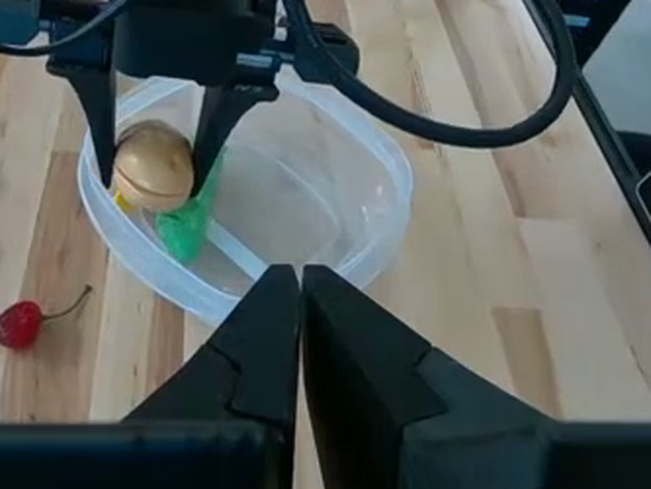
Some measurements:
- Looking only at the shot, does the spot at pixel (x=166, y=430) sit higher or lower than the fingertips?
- lower
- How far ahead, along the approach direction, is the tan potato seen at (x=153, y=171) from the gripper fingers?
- 20.1 cm
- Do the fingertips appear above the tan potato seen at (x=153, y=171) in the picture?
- no
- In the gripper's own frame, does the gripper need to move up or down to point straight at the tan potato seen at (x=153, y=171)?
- down
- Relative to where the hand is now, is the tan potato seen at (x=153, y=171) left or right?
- left
